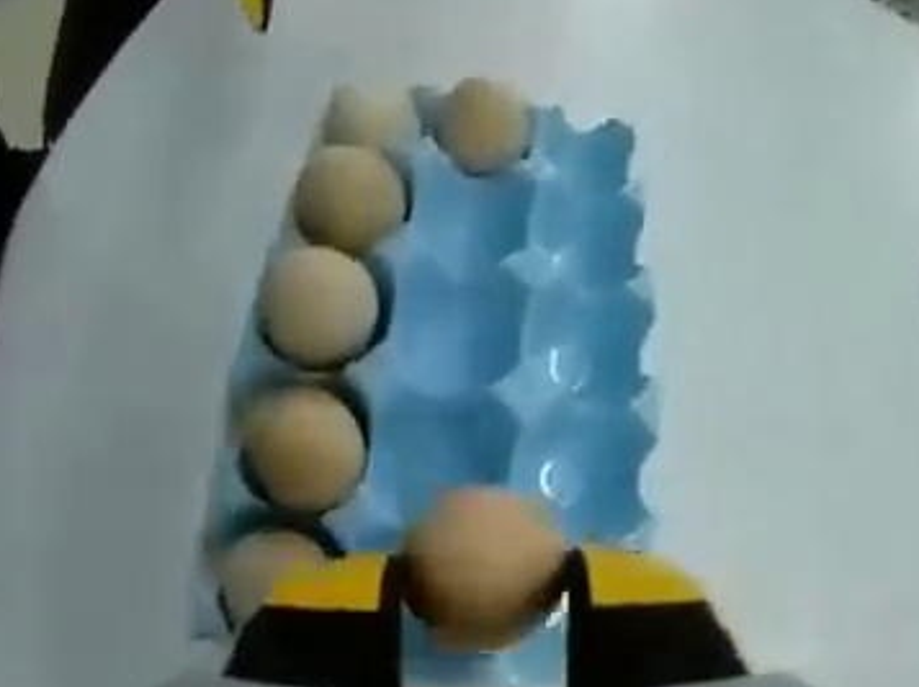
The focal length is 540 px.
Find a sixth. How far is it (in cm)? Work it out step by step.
Position in the image: (482, 124)
Edges: (436, 126), (531, 126)
Size in the image = 531 − 436 = 95 px
True size ≈ 4.1 cm
Distance from the camera = focal length × true size / size in the image = 540 × 4.1 / 95 = 23.3 cm
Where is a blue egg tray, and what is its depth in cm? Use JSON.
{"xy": [570, 340], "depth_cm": 20.3}
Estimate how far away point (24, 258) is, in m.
0.21
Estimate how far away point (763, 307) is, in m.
0.25
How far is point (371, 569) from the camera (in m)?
0.10
